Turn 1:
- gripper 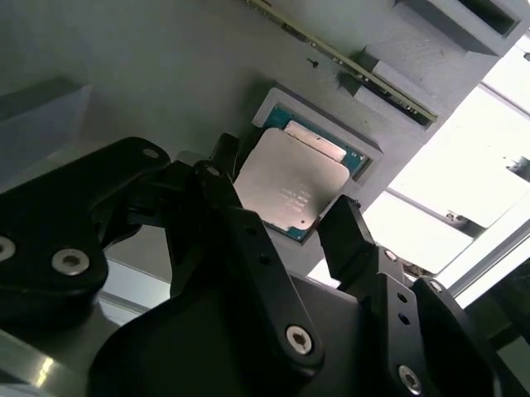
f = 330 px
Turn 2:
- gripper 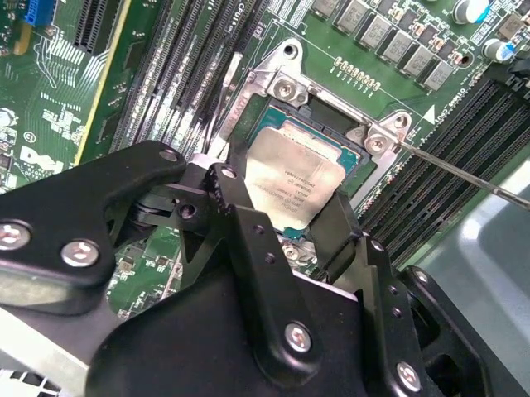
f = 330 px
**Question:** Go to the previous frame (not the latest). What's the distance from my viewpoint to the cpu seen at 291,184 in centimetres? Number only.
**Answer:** 14.7

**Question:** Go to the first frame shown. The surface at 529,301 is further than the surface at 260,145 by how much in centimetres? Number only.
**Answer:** 113.9

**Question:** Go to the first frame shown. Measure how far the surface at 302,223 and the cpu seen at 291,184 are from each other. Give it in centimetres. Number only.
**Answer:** 2.2

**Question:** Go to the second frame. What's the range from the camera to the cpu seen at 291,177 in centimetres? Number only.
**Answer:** 14.4

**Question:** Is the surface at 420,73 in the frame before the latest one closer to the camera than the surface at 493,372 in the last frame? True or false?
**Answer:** false

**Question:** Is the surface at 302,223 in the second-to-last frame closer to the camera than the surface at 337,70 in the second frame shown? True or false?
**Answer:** false

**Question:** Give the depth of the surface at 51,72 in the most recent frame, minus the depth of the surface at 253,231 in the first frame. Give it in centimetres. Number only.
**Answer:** 4.4

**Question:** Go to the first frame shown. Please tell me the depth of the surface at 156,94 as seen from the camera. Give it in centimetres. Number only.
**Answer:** 14.3

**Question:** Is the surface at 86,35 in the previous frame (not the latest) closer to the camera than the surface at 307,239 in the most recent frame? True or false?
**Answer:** true

